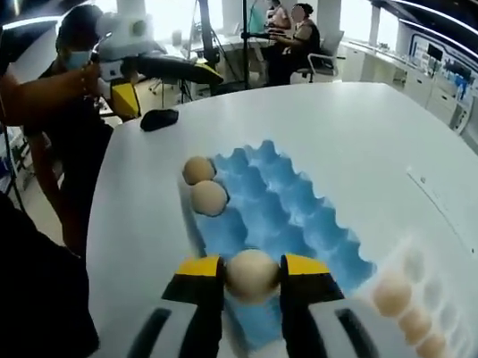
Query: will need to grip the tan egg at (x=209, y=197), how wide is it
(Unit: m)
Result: Roughly 0.040 metres
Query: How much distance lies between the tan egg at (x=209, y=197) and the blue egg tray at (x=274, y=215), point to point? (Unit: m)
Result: Roughly 0.074 metres
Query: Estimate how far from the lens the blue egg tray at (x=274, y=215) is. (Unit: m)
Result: Roughly 0.203 metres
